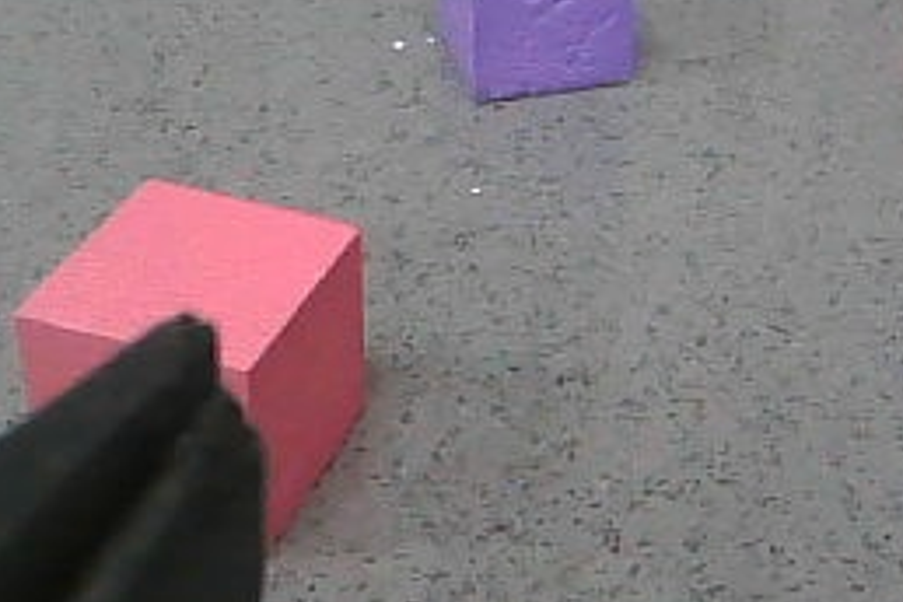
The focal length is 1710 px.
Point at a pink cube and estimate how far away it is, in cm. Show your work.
Location: (274, 274)
Edge pixels: (73, 252), (363, 408)
Size in pixels = sqrt((363 - 73)**2 + (408 - 252)**2) = 329 px
Real size ~ 8.6 cm
Distance = focal length * real size / size in pixels = 1710 * 8.6 / 329 = 44.7 cm
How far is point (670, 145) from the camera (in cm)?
59.6
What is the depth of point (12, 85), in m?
0.61
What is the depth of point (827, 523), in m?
0.44
